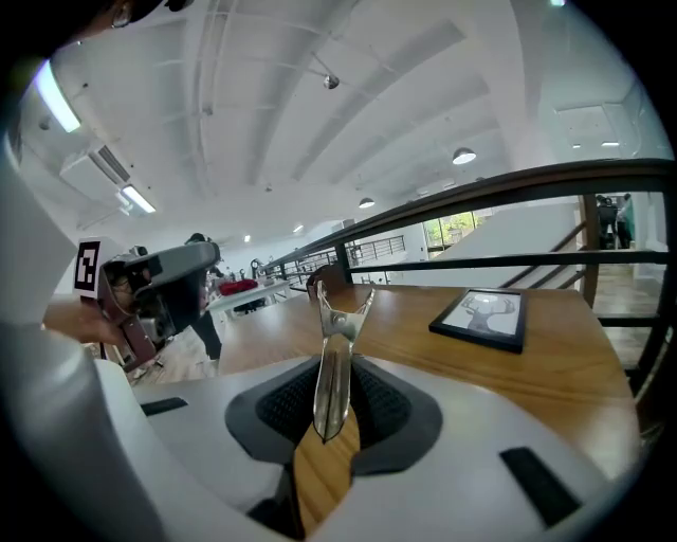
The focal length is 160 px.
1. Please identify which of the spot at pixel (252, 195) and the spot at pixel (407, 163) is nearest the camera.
the spot at pixel (252, 195)
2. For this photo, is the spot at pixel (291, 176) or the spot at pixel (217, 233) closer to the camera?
the spot at pixel (217, 233)
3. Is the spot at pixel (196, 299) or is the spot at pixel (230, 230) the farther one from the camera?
the spot at pixel (230, 230)
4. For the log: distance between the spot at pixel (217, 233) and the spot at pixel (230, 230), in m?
0.35 meters
